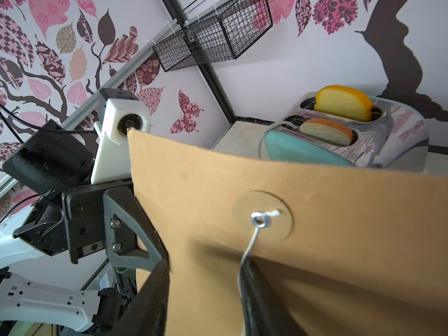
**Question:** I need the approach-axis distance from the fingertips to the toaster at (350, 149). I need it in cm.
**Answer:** 22.9 cm

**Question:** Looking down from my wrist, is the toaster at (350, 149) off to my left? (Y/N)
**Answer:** N

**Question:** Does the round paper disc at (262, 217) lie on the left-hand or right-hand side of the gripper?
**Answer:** right

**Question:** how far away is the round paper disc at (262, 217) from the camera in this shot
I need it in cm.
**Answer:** 7.7 cm

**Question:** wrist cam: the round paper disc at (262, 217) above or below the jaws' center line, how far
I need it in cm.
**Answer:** up by 3.5 cm

